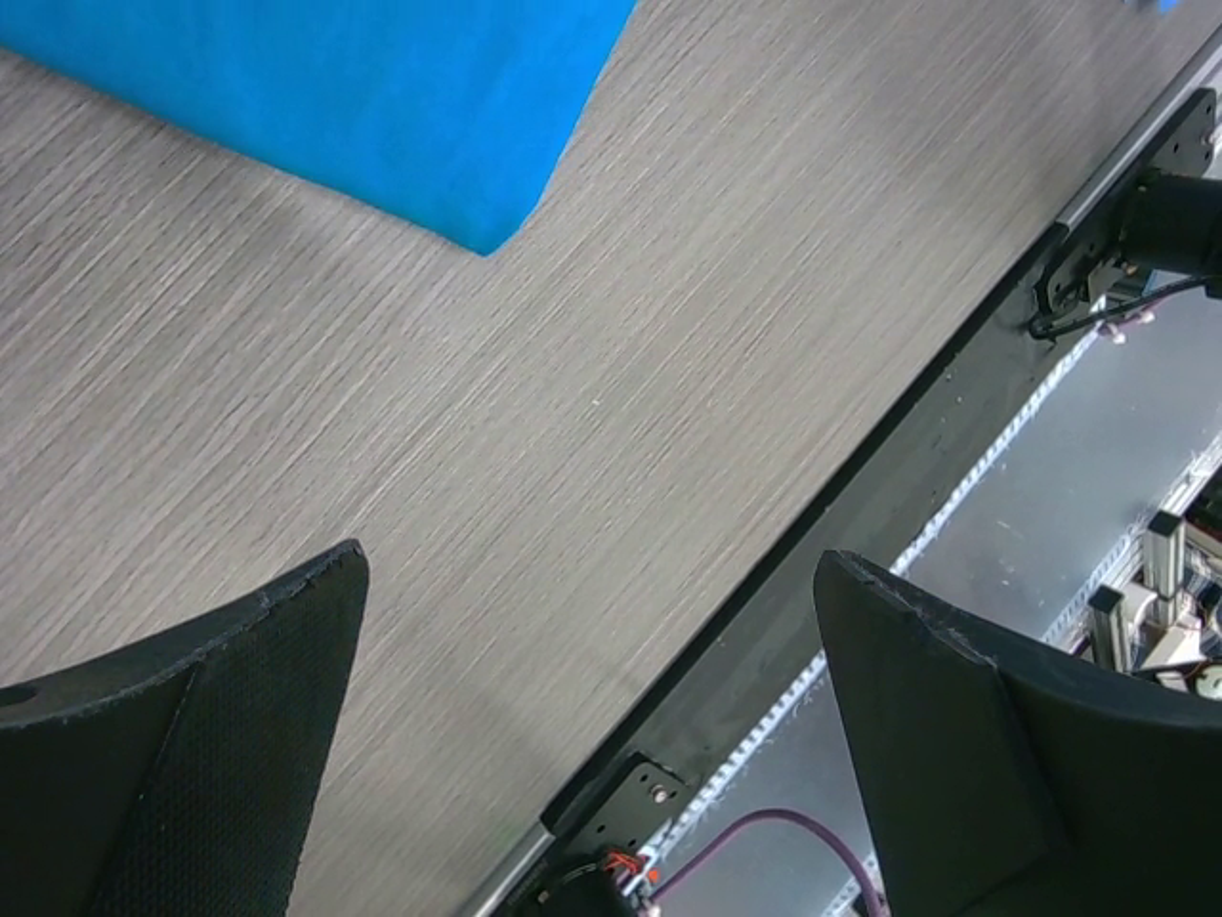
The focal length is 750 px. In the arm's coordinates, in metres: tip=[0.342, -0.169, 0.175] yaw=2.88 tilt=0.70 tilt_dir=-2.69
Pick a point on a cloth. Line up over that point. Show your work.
Cloth: at (434, 109)
Where the gripper would land: (360, 355)
Error right in the picture ≈ 0.033 m
Error up in the picture ≈ 0.080 m
Picture right, in the arm's axes = (cos(yaw), sin(yaw)) = (cos(2.88), sin(2.88)) = (-0.966, 0.259)
Picture up, in the arm's axes = (-sin(yaw), cos(yaw)) = (-0.259, -0.966)
Move = error right × picture right + error up × picture up = 0.033 × (-0.966, 0.259) + 0.080 × (-0.259, -0.966) = (-0.053, -0.069) m
Goal = tip + move = (0.342, -0.169) + (-0.053, -0.069) = (0.289, -0.238) m
Distance to move = √((-0.053)² + (-0.069)²) = 0.087 m
Lined up before the move (within 0.02 m)? 0.087 ≥ 0.02, so no
